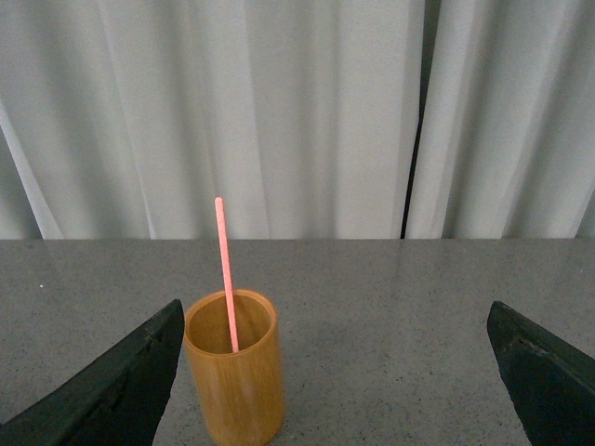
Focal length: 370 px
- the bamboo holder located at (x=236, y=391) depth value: 289 millimetres
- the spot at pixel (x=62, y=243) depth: 657 millimetres
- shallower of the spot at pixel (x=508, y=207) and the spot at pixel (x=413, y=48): the spot at pixel (x=413, y=48)
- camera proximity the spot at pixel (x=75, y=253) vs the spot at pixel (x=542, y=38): the spot at pixel (x=542, y=38)
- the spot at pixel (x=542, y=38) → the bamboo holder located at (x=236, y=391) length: 572 millimetres
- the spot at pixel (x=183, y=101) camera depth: 564 millimetres
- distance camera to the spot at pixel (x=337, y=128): 569 millimetres
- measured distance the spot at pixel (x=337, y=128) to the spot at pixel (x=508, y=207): 319 millimetres
